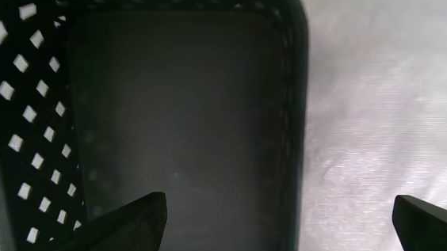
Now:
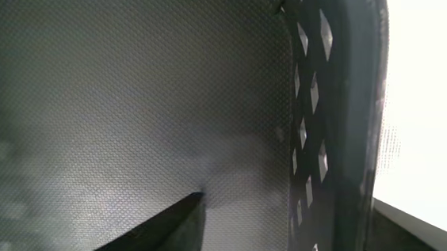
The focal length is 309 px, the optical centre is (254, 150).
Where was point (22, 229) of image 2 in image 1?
[106, 164]
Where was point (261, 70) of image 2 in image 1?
[264, 65]
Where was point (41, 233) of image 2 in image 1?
[118, 168]
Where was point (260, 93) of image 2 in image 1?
[263, 79]
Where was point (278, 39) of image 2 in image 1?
[274, 47]
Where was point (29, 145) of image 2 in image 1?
[120, 107]
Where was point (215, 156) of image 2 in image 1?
[234, 117]
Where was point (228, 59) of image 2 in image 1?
[245, 58]
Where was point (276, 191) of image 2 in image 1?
[271, 141]
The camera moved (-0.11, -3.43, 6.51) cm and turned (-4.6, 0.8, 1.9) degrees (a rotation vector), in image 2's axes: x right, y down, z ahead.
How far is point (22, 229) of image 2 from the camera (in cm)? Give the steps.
Same point in image 1: (106, 164)
Lens distortion: small
With the camera's turn undone = (106, 164) rotated by (4.6, -0.8, -1.9) degrees = (101, 144)
Disparity in y = 144 - 229 = -85 px
Pixels from centre = 144 - 150 = -6 px
Depth = (focal length * move down - pixels from centre * move ahead) / disparity = (309 * (-3.43) - (-6) * 6.51) / (-85) = (-1059.87 - (-39.06)) / (-85) = -1020.81 / (-85) = 12.0 cm
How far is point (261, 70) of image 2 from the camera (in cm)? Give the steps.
Same point in image 1: (264, 65)
Lens distortion: small
With the camera's turn undone = (264, 65) rotated by (4.6, -0.8, -1.9) degrees = (257, 37)
Disparity in y = 37 - 70 = -33 px
Pixels from centre = 37 - 150 = -113 px
Depth = (focal length * move down - pixels from centre * move ahead) / disparity = (309 * (-3.43) - (-113) * 6.51) / (-33) = (-1059.87 - (-735.63)) / (-33) = -324.24 / (-33) = 9.8 cm
